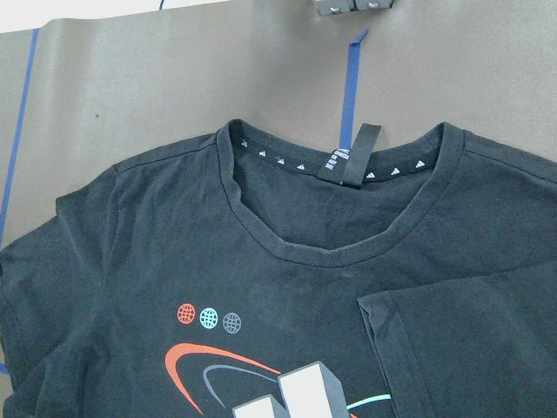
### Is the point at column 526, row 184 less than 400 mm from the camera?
yes

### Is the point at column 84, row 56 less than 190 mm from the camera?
no

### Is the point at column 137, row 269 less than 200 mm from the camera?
no

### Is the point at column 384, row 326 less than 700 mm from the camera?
yes

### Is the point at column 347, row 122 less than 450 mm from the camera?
yes

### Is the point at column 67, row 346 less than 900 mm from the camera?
yes

